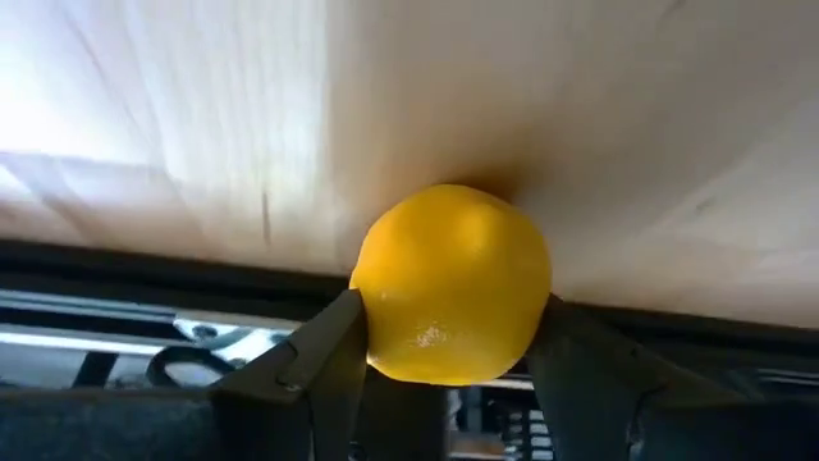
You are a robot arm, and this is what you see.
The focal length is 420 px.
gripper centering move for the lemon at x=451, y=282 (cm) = 0.2 left, then 1.6 up
